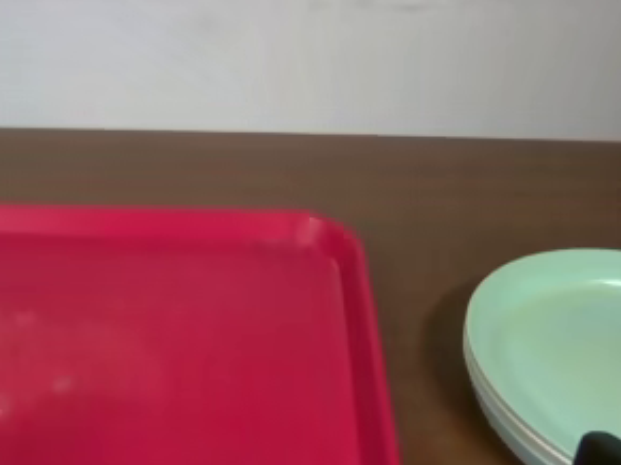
[request] What's the range from the camera to the spot at <585, 129>? Answer in millimetres.
[reply] 624
[request] how far away is the spot at <71, 33> from the camera in this shot
Answer in millimetres.
[reply] 569
[request] Can you tell me whether the spot at <246, 342> or the spot at <397, 116> is closer to the camera?
[reply] spot at <246, 342>
[request] Assess if the spot at <299, 235> is at a larger distance from the camera than the spot at <361, 440>. Yes or no?
[reply] yes
[request] Would you say the spot at <410, 133> lies more than 300 mm from where the camera is? Yes or no?
[reply] yes
